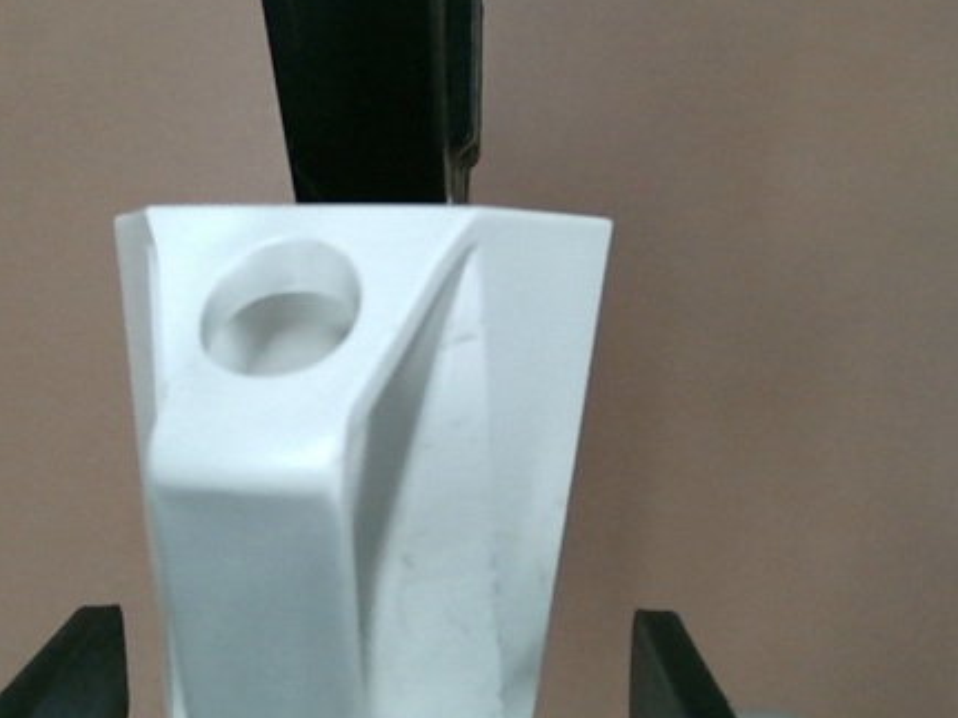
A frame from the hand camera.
the white cup near 358,530 fingertip range: 6.2 cm
